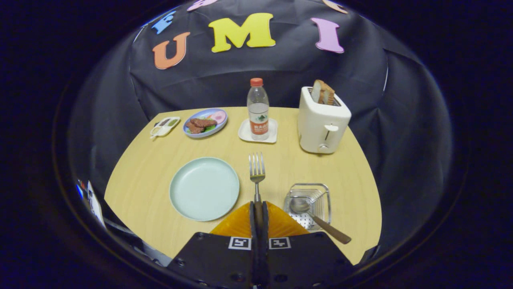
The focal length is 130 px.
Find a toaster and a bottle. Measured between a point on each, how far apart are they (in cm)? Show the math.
Toaster: pixel (323, 119), depth ~ 29.3 cm
Bottle: pixel (257, 95), depth ~ 32.0 cm
Difference in the image plane ~ 18.4 cm
Depth difference = 32.0 - 29.3 = 2.7 cm
Distance = sqrt(difference in the image plane**2 + depth difference**2) = sqrt(18.4**2 + 2.7**2) = 18.6 cm
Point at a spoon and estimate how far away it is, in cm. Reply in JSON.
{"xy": [299, 207], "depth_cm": 25.8}
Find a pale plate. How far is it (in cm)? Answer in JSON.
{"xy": [203, 187], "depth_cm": 32.0}
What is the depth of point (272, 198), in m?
0.298
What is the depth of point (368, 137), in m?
0.665
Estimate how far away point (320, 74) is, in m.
0.540
